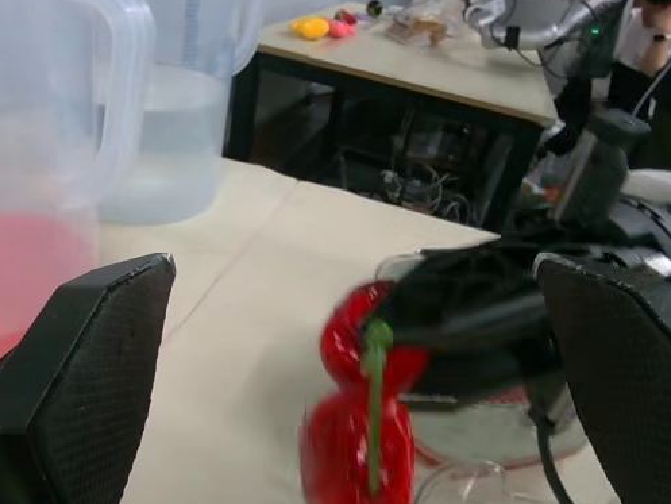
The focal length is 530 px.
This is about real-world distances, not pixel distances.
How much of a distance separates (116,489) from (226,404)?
11.76 inches

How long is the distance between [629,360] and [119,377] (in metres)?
0.07

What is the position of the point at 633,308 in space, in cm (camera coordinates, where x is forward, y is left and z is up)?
(7.5, -4.1, -0.8)

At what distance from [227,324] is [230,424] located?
0.10m

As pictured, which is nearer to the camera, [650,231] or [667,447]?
[667,447]

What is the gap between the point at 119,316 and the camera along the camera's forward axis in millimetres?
74

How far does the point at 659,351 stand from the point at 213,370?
13.59 inches

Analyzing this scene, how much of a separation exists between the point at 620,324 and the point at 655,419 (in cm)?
1.3

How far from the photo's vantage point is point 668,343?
6.8 centimetres

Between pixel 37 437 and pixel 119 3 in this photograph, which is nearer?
pixel 37 437

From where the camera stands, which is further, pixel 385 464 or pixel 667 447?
pixel 385 464

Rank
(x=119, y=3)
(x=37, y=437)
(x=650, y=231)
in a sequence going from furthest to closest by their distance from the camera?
(x=119, y=3) → (x=650, y=231) → (x=37, y=437)

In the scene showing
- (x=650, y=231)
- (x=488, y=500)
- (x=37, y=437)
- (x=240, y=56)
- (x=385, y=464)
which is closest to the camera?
(x=37, y=437)

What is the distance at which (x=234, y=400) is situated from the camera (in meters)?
0.36

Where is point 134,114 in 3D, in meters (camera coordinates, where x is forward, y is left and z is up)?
(0.293, 0.114, 0.078)

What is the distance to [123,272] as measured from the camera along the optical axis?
0.08 m

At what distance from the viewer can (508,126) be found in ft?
3.92

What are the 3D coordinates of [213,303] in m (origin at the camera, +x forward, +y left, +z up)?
(0.444, 0.102, -0.043)

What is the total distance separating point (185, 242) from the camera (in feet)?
1.68

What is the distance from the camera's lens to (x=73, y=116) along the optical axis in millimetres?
282

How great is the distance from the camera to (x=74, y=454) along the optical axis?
0.203ft

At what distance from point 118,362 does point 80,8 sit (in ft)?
0.82

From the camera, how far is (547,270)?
100 millimetres
